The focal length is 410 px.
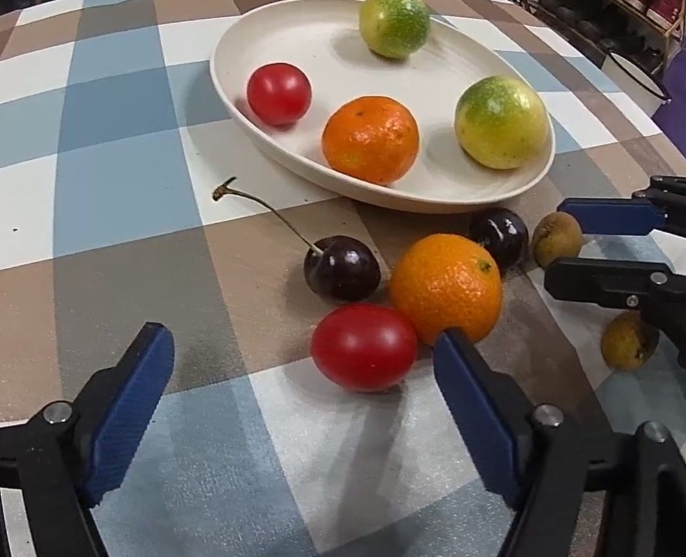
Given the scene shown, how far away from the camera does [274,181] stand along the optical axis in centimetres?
24.3

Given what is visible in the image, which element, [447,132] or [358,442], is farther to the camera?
[447,132]

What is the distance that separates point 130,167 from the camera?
0.225 m

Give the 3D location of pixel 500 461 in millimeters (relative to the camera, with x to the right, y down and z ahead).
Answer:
(34, 40, 77)

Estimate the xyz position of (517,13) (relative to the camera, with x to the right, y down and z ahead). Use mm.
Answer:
(312, -432, 545)

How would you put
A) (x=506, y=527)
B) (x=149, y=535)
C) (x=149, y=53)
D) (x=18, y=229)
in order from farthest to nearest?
1. (x=149, y=53)
2. (x=18, y=229)
3. (x=506, y=527)
4. (x=149, y=535)

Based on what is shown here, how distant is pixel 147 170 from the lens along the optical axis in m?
0.227

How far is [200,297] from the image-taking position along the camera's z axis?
195mm

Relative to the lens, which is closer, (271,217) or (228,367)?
(228,367)

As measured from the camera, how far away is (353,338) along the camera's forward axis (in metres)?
0.164

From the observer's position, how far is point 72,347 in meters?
0.164

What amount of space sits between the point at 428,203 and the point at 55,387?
0.207 m

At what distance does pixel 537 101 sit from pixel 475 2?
418mm

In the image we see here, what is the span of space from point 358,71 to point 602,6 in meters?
2.190

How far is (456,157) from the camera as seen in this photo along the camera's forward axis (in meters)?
0.283

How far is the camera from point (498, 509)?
0.168 meters

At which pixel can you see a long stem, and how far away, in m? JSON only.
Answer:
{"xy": [275, 213], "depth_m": 0.231}

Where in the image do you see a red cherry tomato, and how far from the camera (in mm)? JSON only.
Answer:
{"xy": [364, 347], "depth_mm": 163}

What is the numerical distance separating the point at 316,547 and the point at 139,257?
0.166 m
